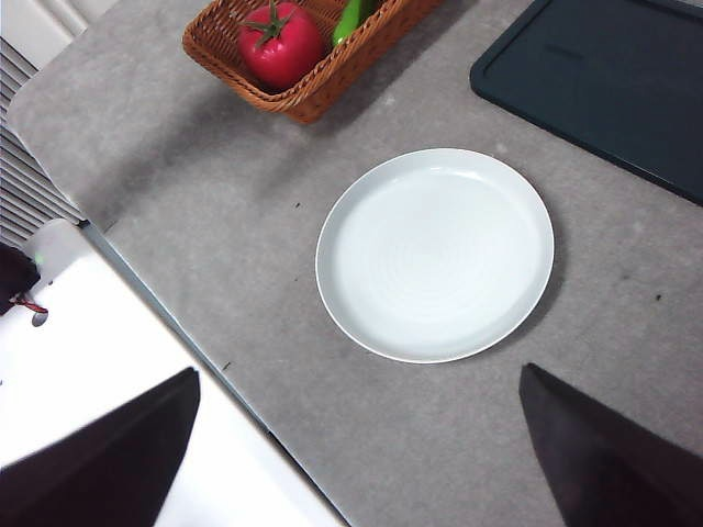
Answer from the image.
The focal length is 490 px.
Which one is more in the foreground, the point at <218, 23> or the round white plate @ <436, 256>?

the round white plate @ <436, 256>

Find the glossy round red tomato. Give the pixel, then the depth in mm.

<280, 45>, 477mm

